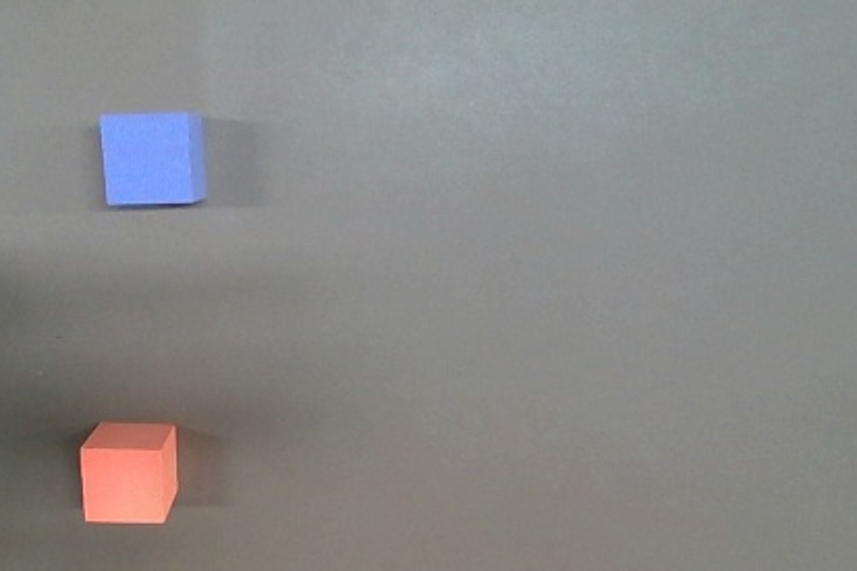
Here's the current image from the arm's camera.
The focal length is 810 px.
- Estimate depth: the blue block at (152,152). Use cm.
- approximately 54 cm
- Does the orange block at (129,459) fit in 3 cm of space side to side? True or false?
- false
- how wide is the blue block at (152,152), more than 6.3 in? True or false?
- false
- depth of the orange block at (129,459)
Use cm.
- approximately 60 cm
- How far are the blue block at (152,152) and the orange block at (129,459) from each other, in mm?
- approximately 224 mm
